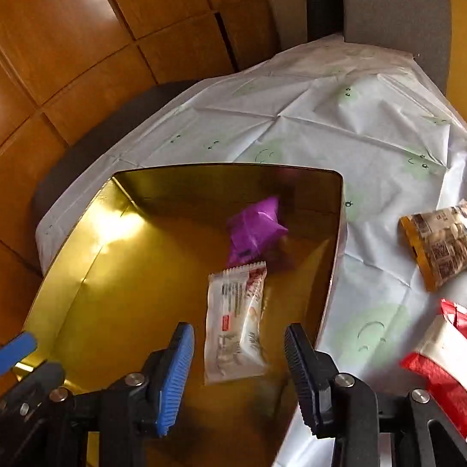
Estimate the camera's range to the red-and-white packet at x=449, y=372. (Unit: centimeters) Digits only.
11.0
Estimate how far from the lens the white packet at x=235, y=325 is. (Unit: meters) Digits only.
0.175
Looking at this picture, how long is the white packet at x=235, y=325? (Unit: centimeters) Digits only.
7.9
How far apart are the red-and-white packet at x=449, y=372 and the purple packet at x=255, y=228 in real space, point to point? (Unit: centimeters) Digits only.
17.5
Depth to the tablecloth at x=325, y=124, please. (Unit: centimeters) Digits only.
30.4
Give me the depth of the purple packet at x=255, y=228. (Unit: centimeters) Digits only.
20.4
